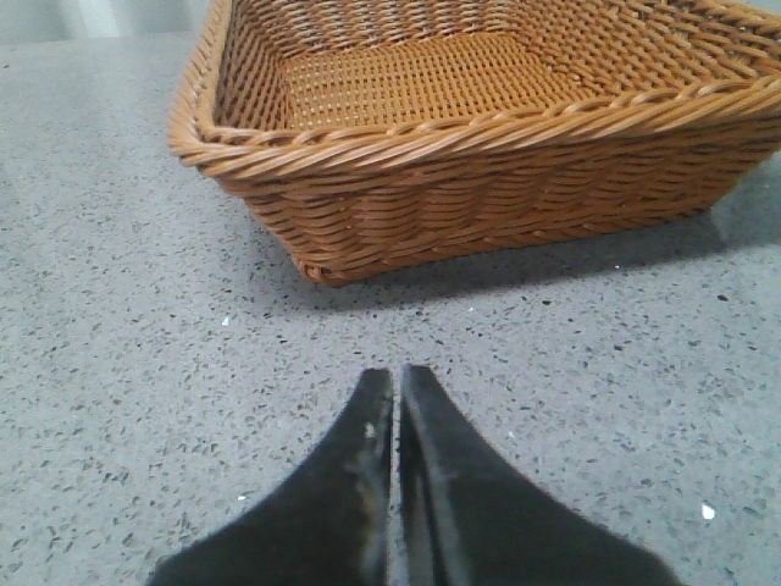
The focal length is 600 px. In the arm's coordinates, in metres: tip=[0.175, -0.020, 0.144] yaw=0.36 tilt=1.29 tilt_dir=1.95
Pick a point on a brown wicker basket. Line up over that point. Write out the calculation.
Brown wicker basket: at (488, 183)
Where the gripper would land: (392, 551)
Offset right in the image ≈ 0.031 m
Offset up in the image ≈ 0.097 m
Image right, in the arm's axes = (cos(yaw), sin(yaw)) = (cos(0.36), sin(0.36)) = (0.936, 0.352)
Image up, in the arm's axes = (-sin(yaw), cos(yaw)) = (-0.352, 0.936)
Move = offset right × image right + offset up × image up = 0.031 × (0.936, 0.352) + 0.097 × (-0.352, 0.936) = (-0.005, 0.102) m
New position = tip + move = (0.175, -0.020) + (-0.005, 0.102) = (0.170, 0.082) m
Distance to move = √((-0.005)² + 0.102²) = 0.102 m
Lined up before moving (within 0.02 m)? 0.102 ≥ 0.02, so no
